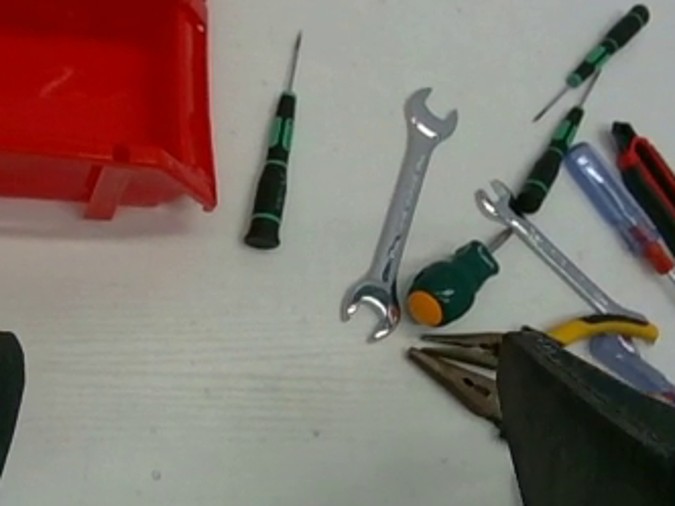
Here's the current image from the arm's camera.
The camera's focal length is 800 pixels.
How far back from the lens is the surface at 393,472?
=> 422 mm
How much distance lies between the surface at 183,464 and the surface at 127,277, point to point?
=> 97 mm
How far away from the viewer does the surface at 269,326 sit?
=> 419 mm
